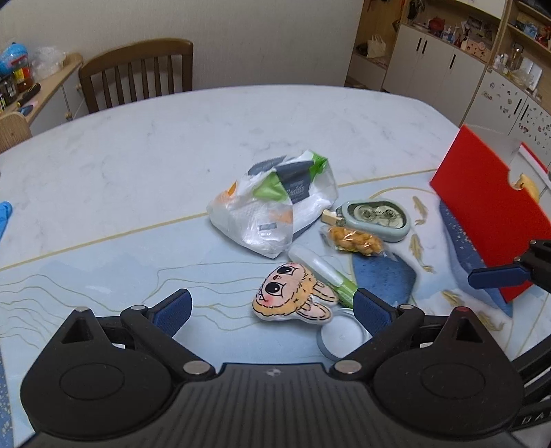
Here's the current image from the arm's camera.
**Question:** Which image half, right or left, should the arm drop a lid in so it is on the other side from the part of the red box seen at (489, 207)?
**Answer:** Left

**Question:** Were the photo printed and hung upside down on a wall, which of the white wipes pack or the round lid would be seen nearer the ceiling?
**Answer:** The round lid

